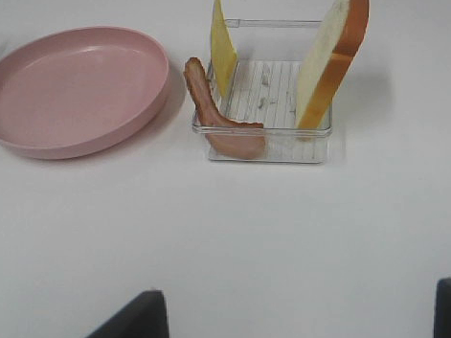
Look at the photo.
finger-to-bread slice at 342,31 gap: 0.341 meters.
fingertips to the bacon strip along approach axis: 0.351 meters.
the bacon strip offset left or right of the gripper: Left 0.039 meters.
